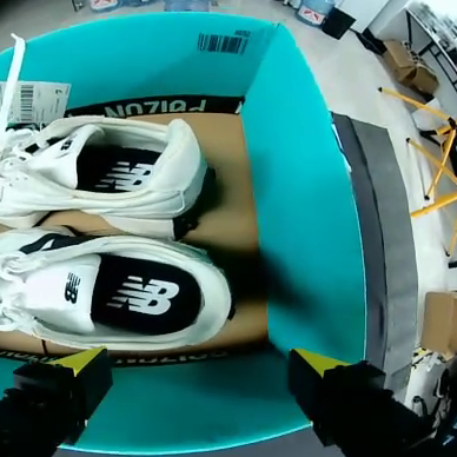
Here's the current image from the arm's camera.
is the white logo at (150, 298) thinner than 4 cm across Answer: Yep
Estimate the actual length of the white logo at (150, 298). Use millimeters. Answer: 45 mm
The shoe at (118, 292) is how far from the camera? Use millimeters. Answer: 198 mm
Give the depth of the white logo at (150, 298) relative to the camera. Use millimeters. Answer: 199 mm
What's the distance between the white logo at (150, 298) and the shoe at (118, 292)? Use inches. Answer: 1.1 in
